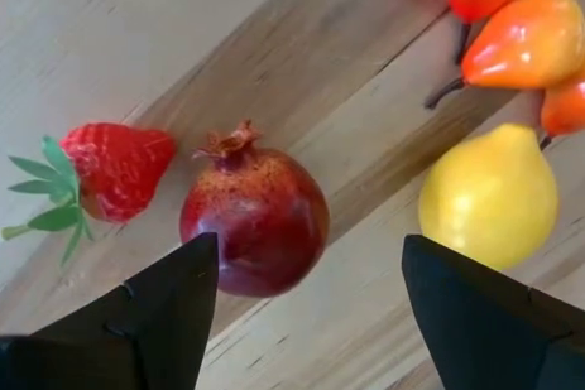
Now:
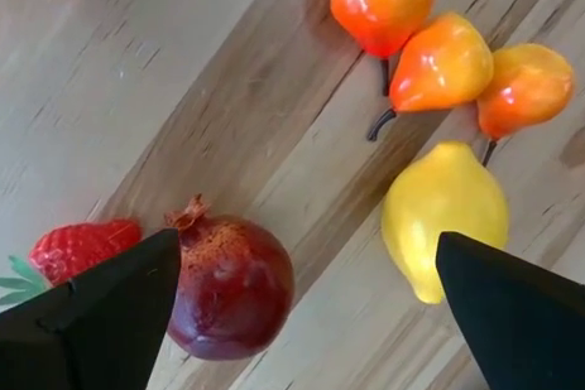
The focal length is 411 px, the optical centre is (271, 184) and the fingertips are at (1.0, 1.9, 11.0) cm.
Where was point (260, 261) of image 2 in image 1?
[304, 200]
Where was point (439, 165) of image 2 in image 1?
[498, 148]
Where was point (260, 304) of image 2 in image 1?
[294, 244]
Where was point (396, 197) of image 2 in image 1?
[442, 172]
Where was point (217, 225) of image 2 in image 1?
[264, 155]
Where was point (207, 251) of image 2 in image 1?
[252, 179]
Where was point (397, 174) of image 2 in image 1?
[446, 149]
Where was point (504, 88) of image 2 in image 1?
[583, 82]
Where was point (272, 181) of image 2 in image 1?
[320, 126]
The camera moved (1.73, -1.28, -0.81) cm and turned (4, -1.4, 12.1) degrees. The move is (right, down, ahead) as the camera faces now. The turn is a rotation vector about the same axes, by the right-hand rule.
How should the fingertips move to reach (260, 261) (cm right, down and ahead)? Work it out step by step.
Same point in image 1: (304, 200)
Lens distortion: small
Corrected for the turn = (304, 200) rotated by (-4, 1.4, -12.1) degrees = (320, 220)
Parallax in x = 320 − 260 = 60 px
Pixels from centre = 320 − 271 = 49 px
Depth = (focal length × move right − pixels from centre × move ahead) ÷ parallax = (411 × 1.73 − 49 × (-0.81)) ÷ 60 = (711.03 − (-39.69)) ÷ 60 = 750.72 ÷ 60 = 12.5 cm
Right of the camera = (x − centre x) × depth ÷ focal length = (260 − 271) × 12.5 ÷ 411 = -0.3 cm
Down from the camera = (y − centre y) × depth ÷ focal length = (261 − 184) × 12.5 ÷ 411 = 2.3 cm
From the fingertips = (right, down, depth) − fingertips = (-0.3, 2.3, 12.5) − (1.0, 1.9, 11.0) = (-1.3, 0.4, 1.5) cm
Is that point where the fingertips would close? maybe
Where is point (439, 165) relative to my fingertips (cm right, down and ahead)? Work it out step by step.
Same point in image 1: (498, 148)
Lens distortion: small
Corrected for the turn = (498, 148) rotated by (-4, 1.4, -12.1) degrees = (500, 128)
Parallax in x = 500 − 439 = 61 px
Pixels from centre = 500 − 271 = 229 px
Depth = (focal length × move right − pixels from centre × move ahead) ÷ parallax = (411 × 1.73 − 229 × (-0.81)) ÷ 61 = (711.03 − (-185.49)) ÷ 61 = 896.52 ÷ 61 = 14.7 cm
Right of the camera = (x − centre x) × depth ÷ focal length = (439 − 271) × 14.7 ÷ 411 = 6.0 cm
Down from the camera = (y − centre y) × depth ÷ focal length = (165 − 184) × 14.7 ÷ 411 = -0.7 cm
From the fingertips = (right, down, depth) − fingertips = (6.0, -0.7, 14.7) − (1.0, 1.9, 11.0) = (5.0, -2.6, 3.7) cm
Is that point where the fingertips would close? no
